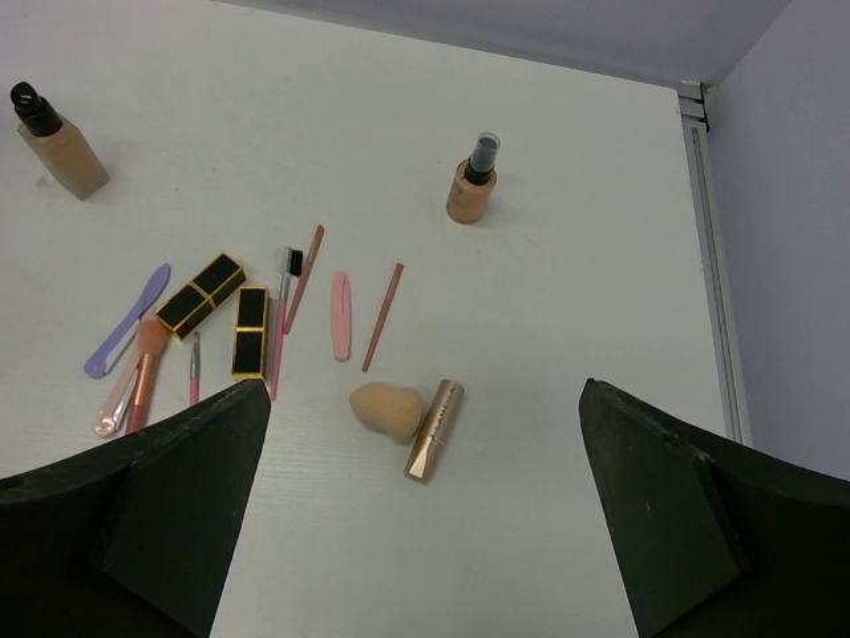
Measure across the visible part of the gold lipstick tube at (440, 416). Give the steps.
Actual span ≈ 7.8 cm
Opposite edges: (414, 477), (455, 383)
Apparent span = √((455 − 414)² + (477 − 383)²) = 103 px
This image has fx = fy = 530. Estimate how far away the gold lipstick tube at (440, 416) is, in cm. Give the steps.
Distance = focal length × actual span / apparent span = 530 × 7.8 / 103 = 40.1 cm
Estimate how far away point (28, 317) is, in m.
0.402
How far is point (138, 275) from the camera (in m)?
0.428
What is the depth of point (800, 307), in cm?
46.8
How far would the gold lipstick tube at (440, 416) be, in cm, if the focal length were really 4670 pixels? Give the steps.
Distance = focal length × actual span / apparent span = 4670 × 7.8 / 103 = 353.7 cm
